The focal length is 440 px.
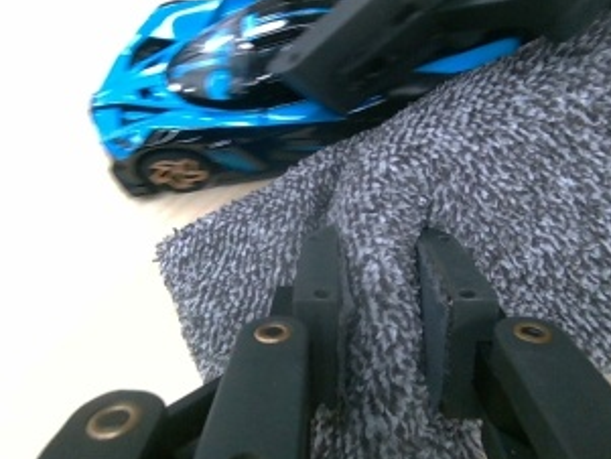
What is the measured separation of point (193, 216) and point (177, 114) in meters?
0.033

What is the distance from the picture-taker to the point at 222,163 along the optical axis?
0.143m

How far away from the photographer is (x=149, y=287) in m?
0.142

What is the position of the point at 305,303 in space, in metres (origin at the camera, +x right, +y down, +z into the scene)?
(0.000, 0.012, 0.070)

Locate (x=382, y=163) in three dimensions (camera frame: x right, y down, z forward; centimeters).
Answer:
(1.5, -1.3, 8.7)

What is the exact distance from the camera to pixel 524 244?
0.288 ft

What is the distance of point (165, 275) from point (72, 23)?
15.9 centimetres

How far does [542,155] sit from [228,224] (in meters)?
0.070

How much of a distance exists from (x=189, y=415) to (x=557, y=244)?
75mm

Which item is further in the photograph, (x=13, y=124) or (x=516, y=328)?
(x=13, y=124)

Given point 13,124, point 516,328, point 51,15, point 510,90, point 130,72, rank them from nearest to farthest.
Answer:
point 516,328 → point 510,90 → point 130,72 → point 13,124 → point 51,15

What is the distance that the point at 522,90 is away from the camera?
8.9 centimetres

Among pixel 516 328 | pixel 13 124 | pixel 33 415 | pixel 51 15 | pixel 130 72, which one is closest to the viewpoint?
pixel 516 328

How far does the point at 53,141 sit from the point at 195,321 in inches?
4.67

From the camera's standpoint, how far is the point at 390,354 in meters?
0.075

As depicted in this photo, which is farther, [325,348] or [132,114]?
[132,114]

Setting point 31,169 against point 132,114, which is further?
point 31,169

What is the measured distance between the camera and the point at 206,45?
5.92 inches

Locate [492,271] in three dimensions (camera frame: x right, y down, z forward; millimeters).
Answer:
(39, 9, 89)

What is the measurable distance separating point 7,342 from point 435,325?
13.4 centimetres

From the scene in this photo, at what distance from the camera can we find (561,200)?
0.284 feet

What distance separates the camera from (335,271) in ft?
0.251

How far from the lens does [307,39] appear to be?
10.9cm
